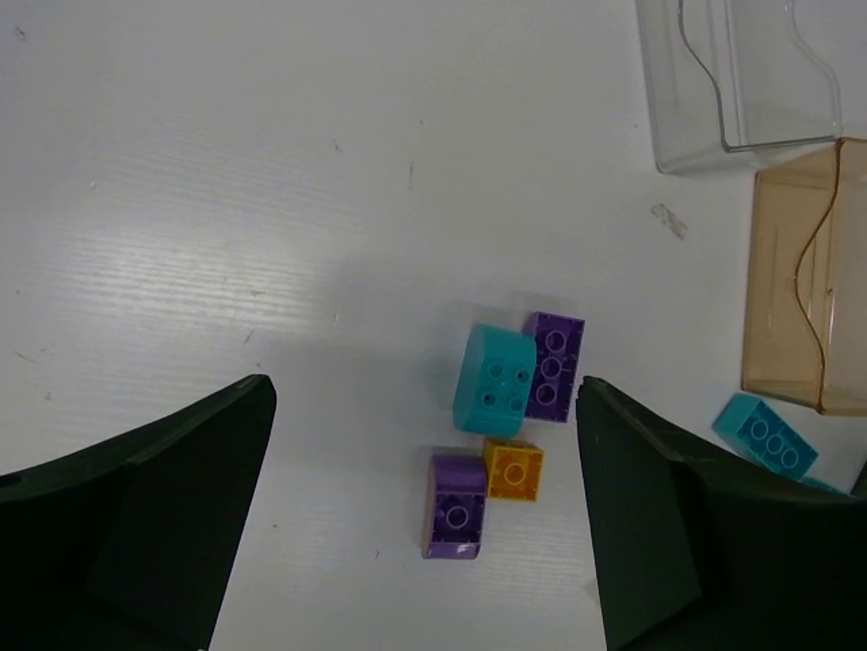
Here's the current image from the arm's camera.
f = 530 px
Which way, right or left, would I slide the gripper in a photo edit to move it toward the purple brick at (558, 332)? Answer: right
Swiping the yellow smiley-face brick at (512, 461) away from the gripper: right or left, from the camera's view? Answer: right
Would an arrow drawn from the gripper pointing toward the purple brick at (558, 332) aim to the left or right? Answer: right
